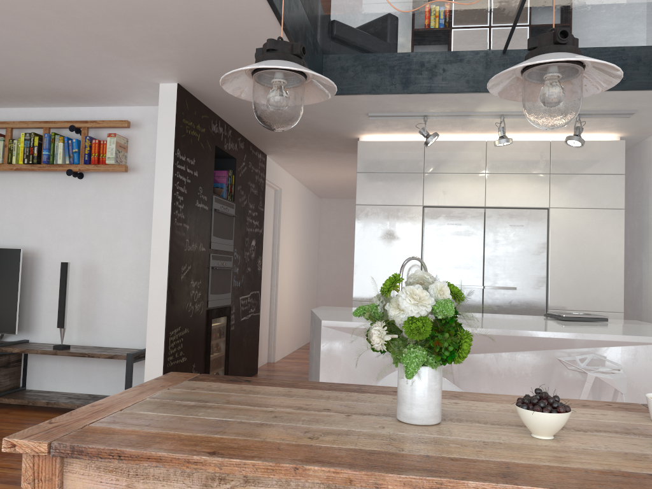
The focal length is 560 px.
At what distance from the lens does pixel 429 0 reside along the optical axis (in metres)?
3.37

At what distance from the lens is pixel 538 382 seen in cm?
328

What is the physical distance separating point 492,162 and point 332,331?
104 inches

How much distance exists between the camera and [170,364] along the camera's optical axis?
13.5ft

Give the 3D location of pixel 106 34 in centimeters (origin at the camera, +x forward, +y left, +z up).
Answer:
(329, 128, 123)

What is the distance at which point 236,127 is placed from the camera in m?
5.34

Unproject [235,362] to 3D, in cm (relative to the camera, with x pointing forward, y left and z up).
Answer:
(562, 90, -118)

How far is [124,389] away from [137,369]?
20 cm

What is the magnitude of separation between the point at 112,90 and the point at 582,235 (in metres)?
4.15

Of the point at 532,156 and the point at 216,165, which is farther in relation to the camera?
the point at 216,165

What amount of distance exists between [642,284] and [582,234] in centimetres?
80

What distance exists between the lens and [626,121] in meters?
4.68

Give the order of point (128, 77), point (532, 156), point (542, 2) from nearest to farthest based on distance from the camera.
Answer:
point (542, 2), point (128, 77), point (532, 156)

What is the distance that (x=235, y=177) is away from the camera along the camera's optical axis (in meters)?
5.47

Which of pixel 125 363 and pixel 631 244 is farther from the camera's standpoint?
pixel 631 244

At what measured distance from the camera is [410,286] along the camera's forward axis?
1.62 meters

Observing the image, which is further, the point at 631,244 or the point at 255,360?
the point at 255,360

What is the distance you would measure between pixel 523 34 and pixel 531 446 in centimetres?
314

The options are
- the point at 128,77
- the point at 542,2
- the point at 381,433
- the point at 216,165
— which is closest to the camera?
the point at 381,433

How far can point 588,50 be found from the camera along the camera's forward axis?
3954mm

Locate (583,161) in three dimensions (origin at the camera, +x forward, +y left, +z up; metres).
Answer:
(5.08, -2.32, 0.75)

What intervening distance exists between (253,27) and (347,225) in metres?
7.01

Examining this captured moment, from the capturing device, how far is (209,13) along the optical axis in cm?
298
